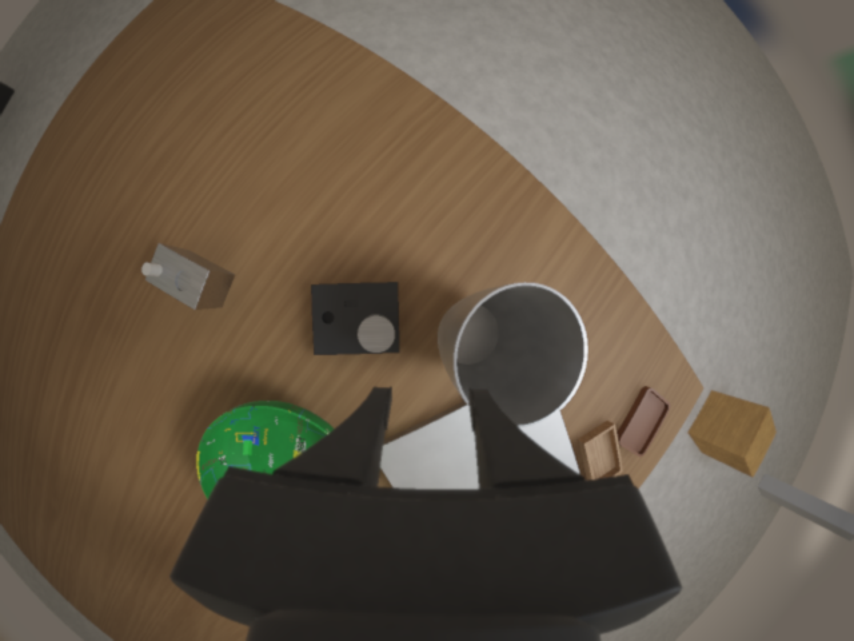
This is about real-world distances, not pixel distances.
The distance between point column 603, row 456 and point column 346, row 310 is 33.1 centimetres.
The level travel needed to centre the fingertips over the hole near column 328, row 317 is 6.5 centimetres.
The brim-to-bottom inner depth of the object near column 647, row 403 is 0.8 centimetres.
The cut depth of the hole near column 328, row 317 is 1.0 centimetres.
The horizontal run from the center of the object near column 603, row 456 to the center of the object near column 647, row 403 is 7.2 centimetres.
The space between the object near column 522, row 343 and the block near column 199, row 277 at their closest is 18.5 centimetres.
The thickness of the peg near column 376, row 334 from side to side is 2.8 centimetres.
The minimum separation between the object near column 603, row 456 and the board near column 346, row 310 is 22.3 centimetres.
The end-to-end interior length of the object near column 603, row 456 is 6.7 centimetres.
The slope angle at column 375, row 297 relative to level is 0°.
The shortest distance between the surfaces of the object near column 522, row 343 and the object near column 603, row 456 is 14.5 centimetres.
